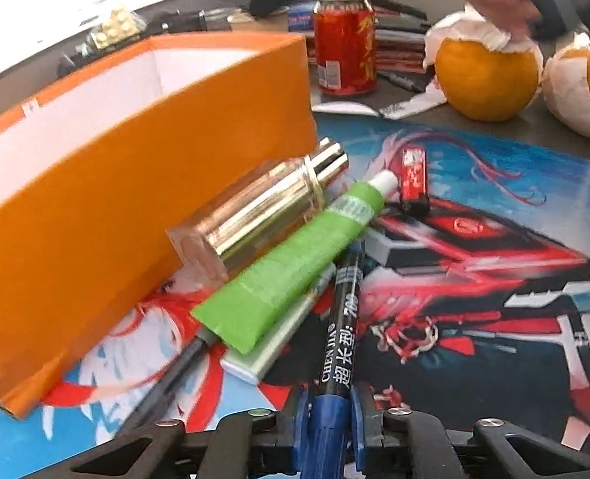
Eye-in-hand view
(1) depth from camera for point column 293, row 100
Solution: 292 mm
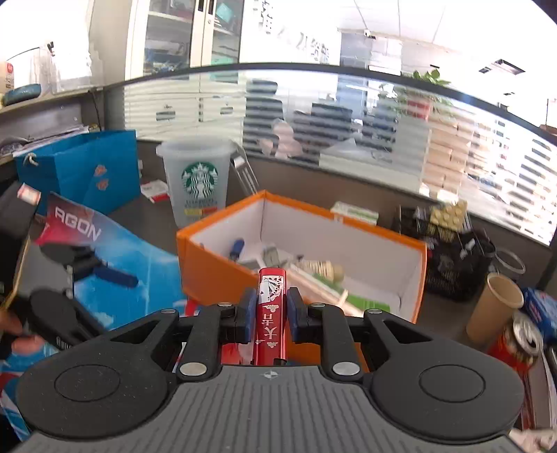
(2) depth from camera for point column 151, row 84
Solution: 658 mm
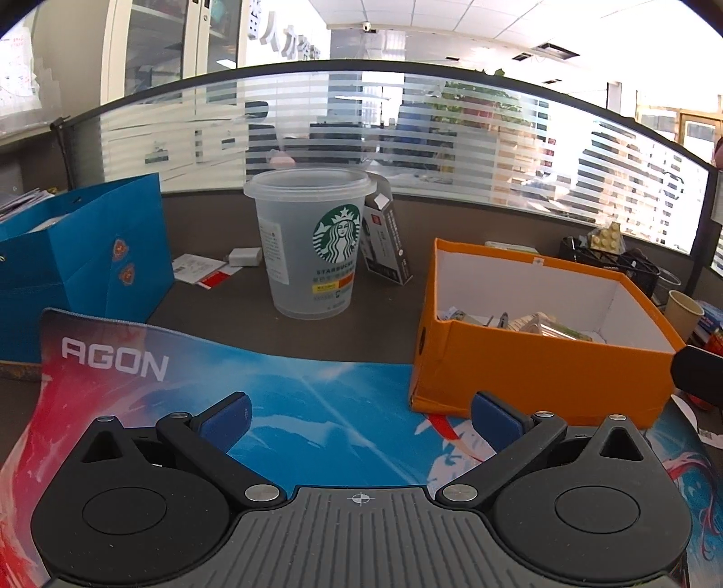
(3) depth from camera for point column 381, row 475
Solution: 245 mm
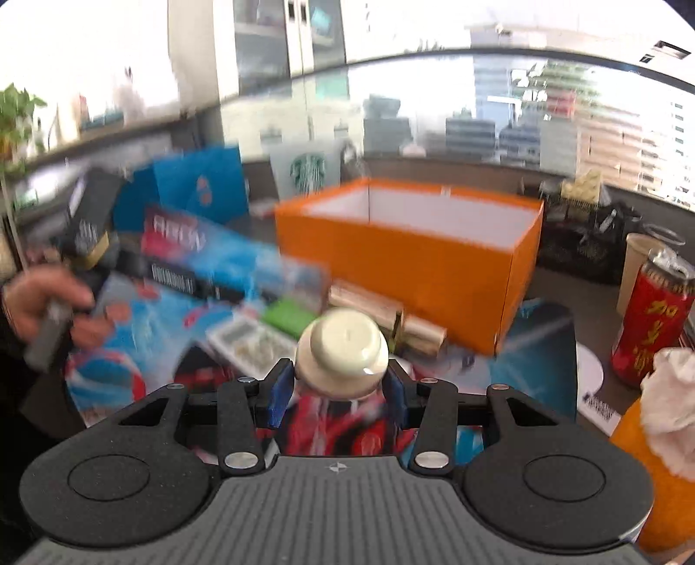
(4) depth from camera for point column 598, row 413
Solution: 182 mm
